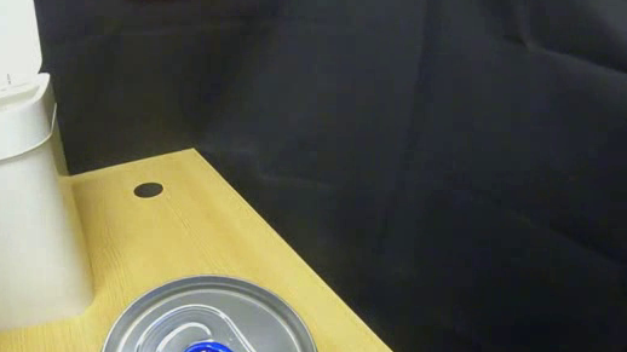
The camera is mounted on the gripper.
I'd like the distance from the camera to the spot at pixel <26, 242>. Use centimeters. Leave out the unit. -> 28.5
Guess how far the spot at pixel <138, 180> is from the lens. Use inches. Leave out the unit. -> 26.3
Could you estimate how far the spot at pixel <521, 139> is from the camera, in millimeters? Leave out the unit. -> 529
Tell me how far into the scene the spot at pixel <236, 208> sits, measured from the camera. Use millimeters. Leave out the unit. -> 622
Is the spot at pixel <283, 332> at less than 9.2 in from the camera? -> Yes
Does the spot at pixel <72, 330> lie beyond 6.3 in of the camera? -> Yes
